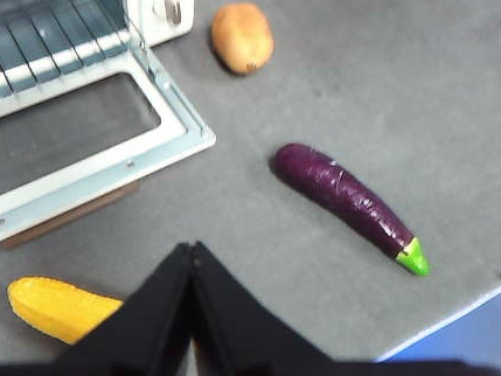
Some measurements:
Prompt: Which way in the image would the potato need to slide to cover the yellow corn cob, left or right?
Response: left

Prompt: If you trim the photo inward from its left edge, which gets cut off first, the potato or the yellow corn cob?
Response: the yellow corn cob

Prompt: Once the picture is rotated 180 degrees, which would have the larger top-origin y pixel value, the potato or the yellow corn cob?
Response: the potato

